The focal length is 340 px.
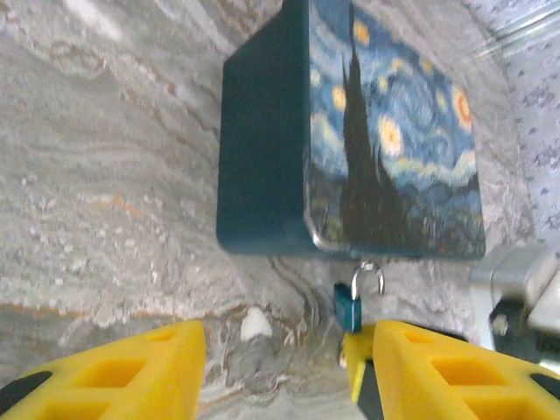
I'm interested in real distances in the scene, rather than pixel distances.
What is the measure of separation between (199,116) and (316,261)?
0.389 ft

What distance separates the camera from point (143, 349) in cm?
7.3

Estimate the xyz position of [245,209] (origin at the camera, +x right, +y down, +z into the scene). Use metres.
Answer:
(-0.018, 0.000, 0.163)

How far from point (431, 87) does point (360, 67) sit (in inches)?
2.97

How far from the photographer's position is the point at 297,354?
8.28 inches

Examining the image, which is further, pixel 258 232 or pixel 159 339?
pixel 258 232

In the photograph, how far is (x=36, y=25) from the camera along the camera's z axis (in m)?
0.147

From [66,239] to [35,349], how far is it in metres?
0.043

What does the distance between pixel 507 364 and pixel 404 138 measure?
138mm

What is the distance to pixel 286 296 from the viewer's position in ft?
0.696

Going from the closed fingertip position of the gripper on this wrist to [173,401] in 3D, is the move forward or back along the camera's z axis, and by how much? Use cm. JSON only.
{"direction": "back", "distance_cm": 2.2}

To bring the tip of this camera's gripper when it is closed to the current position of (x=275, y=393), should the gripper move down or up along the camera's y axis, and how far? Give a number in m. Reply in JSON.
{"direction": "down", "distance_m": 0.070}

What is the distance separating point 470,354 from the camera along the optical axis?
70 millimetres

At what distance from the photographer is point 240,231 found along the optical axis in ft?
0.544

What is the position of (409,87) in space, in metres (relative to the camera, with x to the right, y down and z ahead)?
(0.072, -0.071, 0.197)

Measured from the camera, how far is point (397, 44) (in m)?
0.195

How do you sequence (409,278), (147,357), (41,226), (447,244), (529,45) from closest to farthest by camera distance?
(147,357), (41,226), (447,244), (409,278), (529,45)

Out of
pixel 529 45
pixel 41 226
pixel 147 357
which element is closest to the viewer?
pixel 147 357

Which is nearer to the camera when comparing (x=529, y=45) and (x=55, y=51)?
(x=55, y=51)

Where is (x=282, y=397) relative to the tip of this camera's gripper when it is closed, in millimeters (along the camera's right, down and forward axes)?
(-3, 73, 105)

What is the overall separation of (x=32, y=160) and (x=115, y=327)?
78 mm

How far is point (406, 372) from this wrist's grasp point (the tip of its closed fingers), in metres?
0.033

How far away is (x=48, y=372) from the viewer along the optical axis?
0.211 feet

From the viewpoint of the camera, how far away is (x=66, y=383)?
0.199 ft

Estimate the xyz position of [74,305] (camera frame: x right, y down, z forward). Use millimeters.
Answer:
(-86, 39, 140)

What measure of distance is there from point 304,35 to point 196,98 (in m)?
0.077
